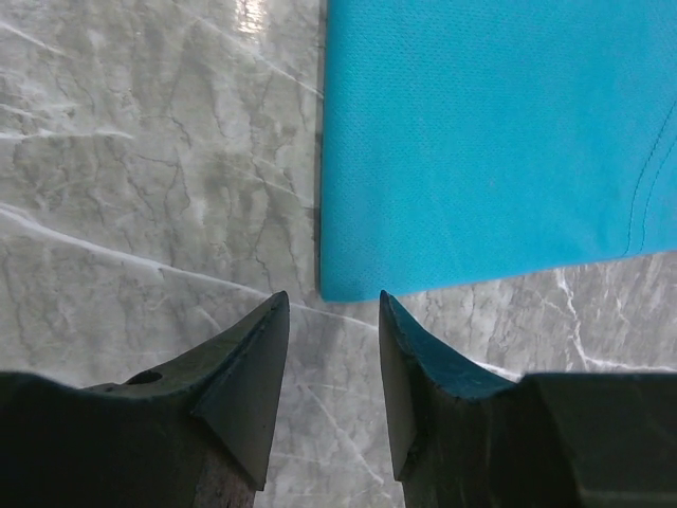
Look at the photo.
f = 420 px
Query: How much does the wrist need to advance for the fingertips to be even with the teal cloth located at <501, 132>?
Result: 2.5 inches.
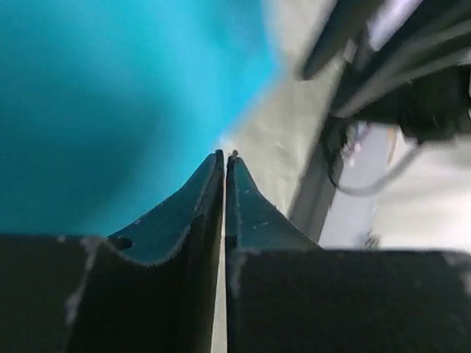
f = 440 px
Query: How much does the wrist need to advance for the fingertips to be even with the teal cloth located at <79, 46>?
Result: 1.1 inches.
